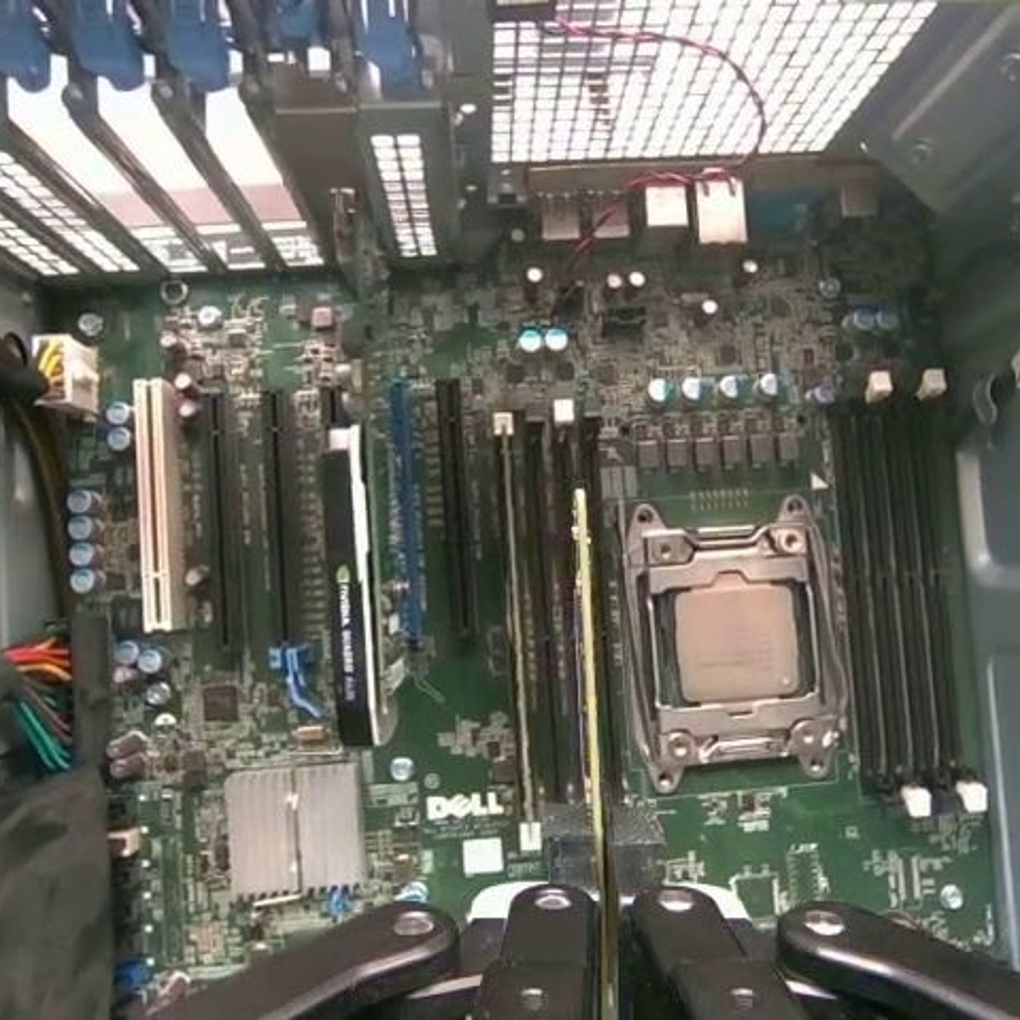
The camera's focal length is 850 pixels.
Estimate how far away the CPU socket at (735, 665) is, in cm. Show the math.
Physical size ≈ 8.2 cm
Opposite edges: (725, 527), (743, 758)
Size in the image = sqrt((743 - 725)^2 + (758 - 527)^2) = 232 px
Depth = focal length * physical size / size in the image = 850 * 8.2 / 232 = 30.0 cm
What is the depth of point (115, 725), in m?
0.29
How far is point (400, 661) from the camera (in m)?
0.26
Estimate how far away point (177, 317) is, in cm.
30.0
